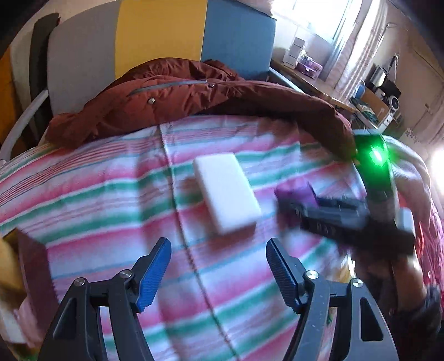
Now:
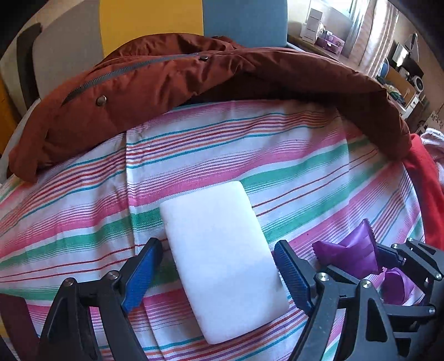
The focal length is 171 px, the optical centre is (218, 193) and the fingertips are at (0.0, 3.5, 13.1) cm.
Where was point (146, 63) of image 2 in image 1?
[178, 83]
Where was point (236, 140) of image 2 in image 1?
[229, 137]
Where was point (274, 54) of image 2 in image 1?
[254, 87]
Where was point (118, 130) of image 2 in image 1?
[156, 122]
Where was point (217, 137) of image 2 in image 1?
[217, 134]
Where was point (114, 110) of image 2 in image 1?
[157, 109]
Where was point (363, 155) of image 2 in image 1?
[312, 153]
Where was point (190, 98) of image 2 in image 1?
[201, 111]
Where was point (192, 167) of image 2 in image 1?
[205, 148]
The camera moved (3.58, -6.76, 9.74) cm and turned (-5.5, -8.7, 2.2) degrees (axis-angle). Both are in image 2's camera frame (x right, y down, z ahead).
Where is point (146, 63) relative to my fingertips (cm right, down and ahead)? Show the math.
In image 1: (178, 83)
Lens distortion: too large to triangulate
Estimated depth ≈ 12.8 cm
Right of the camera ≈ -7.5 cm
Down from the camera ≈ -13.7 cm
From the fingertips = (right, down, depth) - fingertips = (-7.5, -13.7, 12.8) - (0.0, 3.5, 13.1) = (-7.5, -17.2, -0.3) cm
Is that point where the fingertips would close? no
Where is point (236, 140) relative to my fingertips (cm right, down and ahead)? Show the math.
In image 1: (229, 137)
Lens distortion: small
Corrected for the turn = (229, 137) rotated by (5.5, 8.7, -2.2) degrees = (254, 116)
Parallax in y = 116 - 140 = -24 px
Pixels from centre = 116 - 193 = -77 px
Depth = (focal length × move down - pixels from centre × move ahead) / parallax = (171 × (-6.76) - (-77) × 9.74) / (-24) = (-1155.96 - (-749.98)) / (-24) = -405.98 / (-24) = 16.9 cm
Right of the camera ≈ 1.9 cm
Down from the camera ≈ -5.5 cm
From the fingertips = (right, down, depth) - fingertips = (1.9, -5.5, 16.9) - (0.0, 3.5, 13.1) = (1.9, -9.0, 3.8) cm
Is that point where the fingertips would close? no
